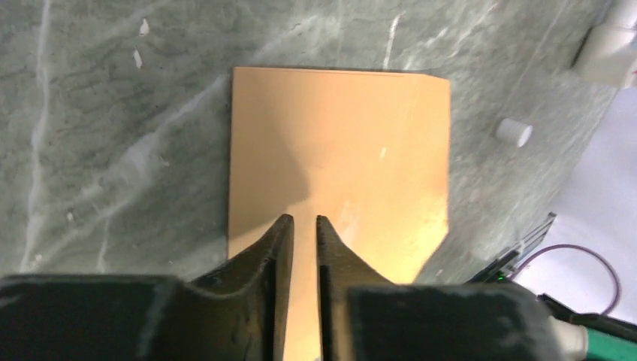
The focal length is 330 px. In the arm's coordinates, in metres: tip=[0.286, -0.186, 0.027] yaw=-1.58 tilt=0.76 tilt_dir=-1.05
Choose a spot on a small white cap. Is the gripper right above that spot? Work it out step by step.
Small white cap: at (514, 131)
Where the gripper would land: (288, 207)
Gap right in the image ≈ 0.225 m
Gap up in the image ≈ -0.010 m, after correcting for the viewing angle (in raw pixels, the point is above the landing spot)
Image right, in the arm's axes = (cos(yaw), sin(yaw)) = (cos(-1.58), sin(-1.58)) = (-0.009, -1.000)
Image up, in the arm's axes = (-sin(yaw), cos(yaw)) = (1.000, -0.009)
Move = gap right × image right + gap up × image up = 0.225 × (-0.009, -1.000) + (-0.010) × (1.000, -0.009) = (-0.012, -0.225) m
New position = tip + move = (0.286, -0.186) + (-0.012, -0.225) = (0.274, -0.411) m
Length of the move = √((-0.012)² + (-0.225)²) = 0.225 m
Lined up (within 0.02 m)? 0.225 ≥ 0.02, so no
